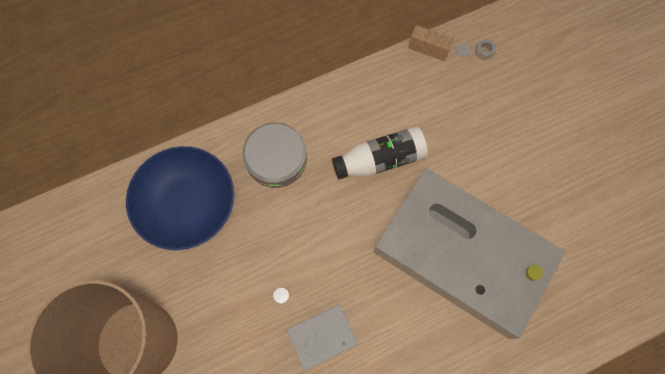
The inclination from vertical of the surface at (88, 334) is 6°.
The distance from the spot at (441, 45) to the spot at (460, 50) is 5 cm.
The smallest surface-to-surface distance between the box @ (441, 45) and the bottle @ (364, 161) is 12 cm.
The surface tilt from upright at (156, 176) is 50°.
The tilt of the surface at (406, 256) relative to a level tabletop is 0°.
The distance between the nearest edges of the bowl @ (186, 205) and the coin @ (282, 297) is 10 cm.
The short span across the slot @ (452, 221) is 2 cm.
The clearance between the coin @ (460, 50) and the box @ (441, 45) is 1 cm.
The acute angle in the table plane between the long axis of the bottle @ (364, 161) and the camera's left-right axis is 18°.
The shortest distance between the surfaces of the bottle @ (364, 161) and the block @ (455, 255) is 2 cm.
